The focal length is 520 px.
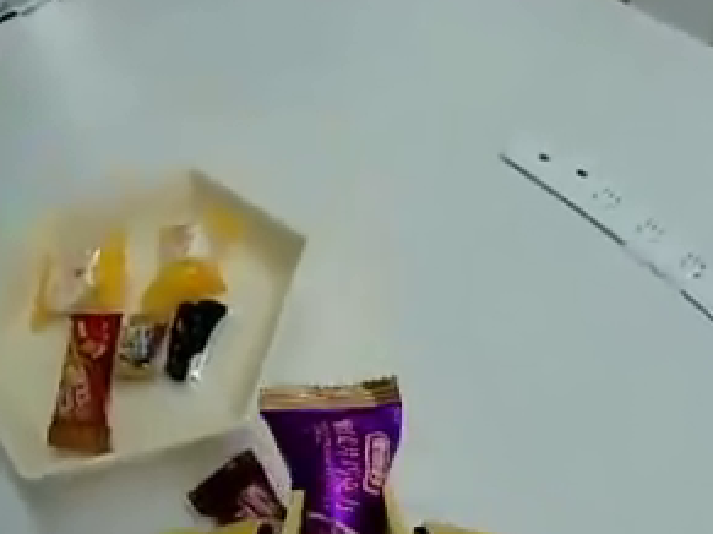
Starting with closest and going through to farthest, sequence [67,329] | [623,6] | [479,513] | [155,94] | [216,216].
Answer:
[479,513]
[67,329]
[216,216]
[155,94]
[623,6]

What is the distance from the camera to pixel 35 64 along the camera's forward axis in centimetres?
60.3

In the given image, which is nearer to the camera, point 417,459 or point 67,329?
point 417,459

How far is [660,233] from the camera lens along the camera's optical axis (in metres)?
0.344

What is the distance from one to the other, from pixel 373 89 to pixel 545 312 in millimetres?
287

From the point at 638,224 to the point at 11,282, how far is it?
44.5cm

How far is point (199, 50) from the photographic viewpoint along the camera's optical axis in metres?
0.569

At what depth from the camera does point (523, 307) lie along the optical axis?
29.9 cm

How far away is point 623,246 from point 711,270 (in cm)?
7.6

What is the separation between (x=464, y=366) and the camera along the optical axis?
10.72 inches

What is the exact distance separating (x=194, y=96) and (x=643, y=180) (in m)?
0.426

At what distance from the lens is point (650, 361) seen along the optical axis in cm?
27.0

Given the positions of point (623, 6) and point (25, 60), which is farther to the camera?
point (623, 6)

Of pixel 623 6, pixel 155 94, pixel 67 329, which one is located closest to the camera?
pixel 67 329

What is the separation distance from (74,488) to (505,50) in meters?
0.594

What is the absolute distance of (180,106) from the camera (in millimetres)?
471

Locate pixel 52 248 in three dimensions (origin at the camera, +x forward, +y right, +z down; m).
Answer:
(0.311, -0.207, -0.016)

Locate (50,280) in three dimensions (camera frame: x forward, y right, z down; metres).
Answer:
(0.284, -0.191, 0.006)

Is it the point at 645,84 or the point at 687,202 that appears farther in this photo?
the point at 645,84

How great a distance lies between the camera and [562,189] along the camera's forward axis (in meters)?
0.376

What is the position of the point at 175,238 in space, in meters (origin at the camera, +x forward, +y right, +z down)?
(0.302, -0.110, -0.018)

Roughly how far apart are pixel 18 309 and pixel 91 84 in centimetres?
35.8

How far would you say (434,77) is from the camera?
1.642 ft
